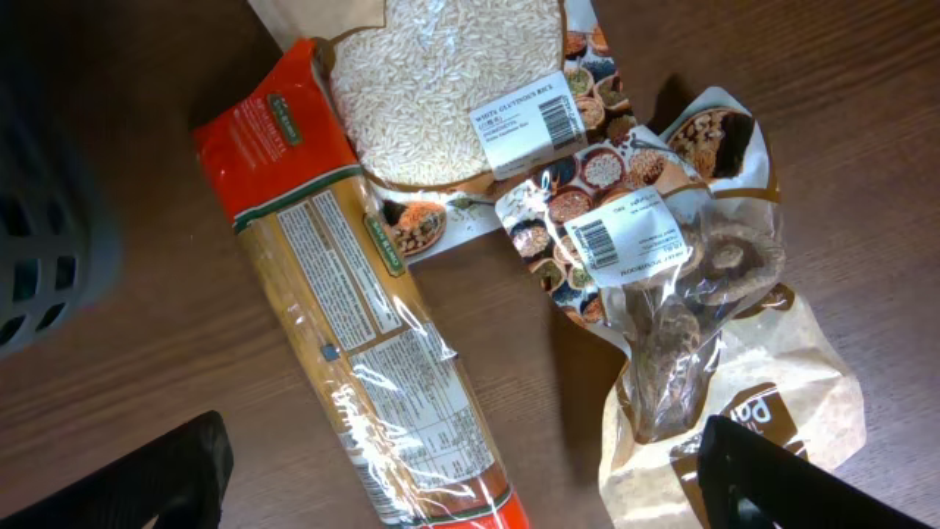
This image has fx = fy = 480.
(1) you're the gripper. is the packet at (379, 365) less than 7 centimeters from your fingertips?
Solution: no
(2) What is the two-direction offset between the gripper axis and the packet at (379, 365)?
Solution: left 4.3 centimeters, then down 7.3 centimeters
